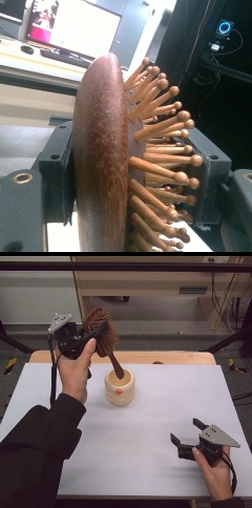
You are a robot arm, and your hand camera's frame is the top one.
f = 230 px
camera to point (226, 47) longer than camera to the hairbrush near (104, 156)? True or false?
true
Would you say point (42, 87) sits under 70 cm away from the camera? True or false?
false
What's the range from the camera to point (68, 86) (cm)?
about 103.3 cm
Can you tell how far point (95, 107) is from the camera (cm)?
about 7.3 cm
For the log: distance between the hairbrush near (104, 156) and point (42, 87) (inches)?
about 38.0 in
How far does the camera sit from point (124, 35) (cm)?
about 428.3 cm
